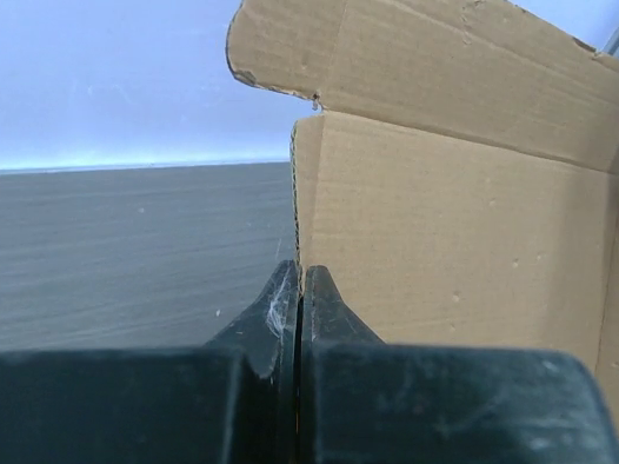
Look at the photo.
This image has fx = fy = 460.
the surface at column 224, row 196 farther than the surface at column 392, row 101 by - 337 mm
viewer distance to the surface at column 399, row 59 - 169 mm
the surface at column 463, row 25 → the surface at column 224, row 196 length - 369 mm
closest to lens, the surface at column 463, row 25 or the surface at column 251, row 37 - The surface at column 251, row 37
